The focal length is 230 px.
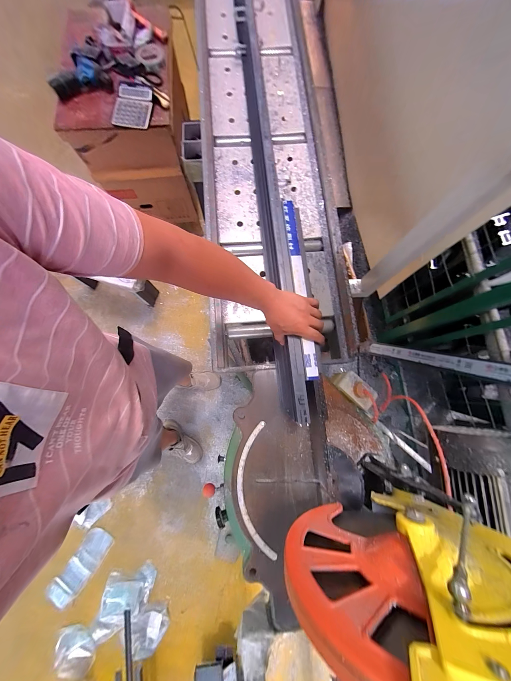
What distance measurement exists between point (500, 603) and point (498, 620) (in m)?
0.027

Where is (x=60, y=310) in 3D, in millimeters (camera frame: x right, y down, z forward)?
(-197, -30, 235)

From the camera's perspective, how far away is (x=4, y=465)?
19.8 cm

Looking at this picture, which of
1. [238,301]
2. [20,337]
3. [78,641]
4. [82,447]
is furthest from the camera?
[78,641]

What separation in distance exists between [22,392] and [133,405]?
0.557 ft

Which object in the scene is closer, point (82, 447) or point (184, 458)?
point (82, 447)

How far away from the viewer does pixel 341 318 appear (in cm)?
65.2

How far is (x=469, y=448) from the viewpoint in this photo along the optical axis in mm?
418

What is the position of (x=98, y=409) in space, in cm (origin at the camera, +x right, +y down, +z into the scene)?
(-20.8, 9.1, 30.8)

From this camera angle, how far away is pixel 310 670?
3.613 feet

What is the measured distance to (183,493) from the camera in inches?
48.67

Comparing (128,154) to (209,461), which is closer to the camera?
(128,154)

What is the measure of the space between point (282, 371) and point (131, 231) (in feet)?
1.496

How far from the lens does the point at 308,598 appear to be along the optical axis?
229 mm

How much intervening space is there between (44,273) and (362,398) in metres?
0.637

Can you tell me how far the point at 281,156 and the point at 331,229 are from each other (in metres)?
0.304

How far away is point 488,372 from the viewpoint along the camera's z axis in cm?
76.3

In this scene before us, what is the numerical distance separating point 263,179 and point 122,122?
2.081ft

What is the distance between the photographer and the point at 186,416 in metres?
1.322

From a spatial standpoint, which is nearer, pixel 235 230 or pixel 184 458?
pixel 235 230

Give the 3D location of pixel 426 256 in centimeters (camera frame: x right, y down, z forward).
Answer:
(69.5, -33.9, 94.2)

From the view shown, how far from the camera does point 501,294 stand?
0.709m

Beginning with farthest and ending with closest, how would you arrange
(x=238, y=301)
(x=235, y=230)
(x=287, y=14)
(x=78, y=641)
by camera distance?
(x=78, y=641), (x=287, y=14), (x=235, y=230), (x=238, y=301)
